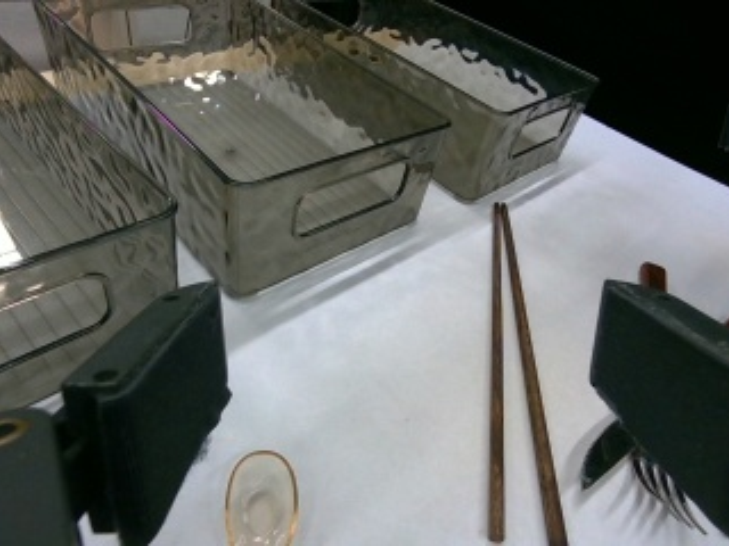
Quick sanity check: the surface at (30,101) more than 47cm out from the camera? Write 1 for yes and 0 for no.
0
Quick sanity check: the surface at (479,83) more than 80cm out from the camera? Write 1 for yes and 0 for no.
0
Quick sanity check: the surface at (429,319) more than 50cm out from the camera? Write 1 for yes and 0 for no.
0
Quick sanity check: the surface at (53,381) more than 30cm out from the camera? Write 1 for yes and 0 for no.
0
Quick sanity check: the surface at (199,328) more than 5cm out from the camera? Write 1 for yes and 0 for no.
1
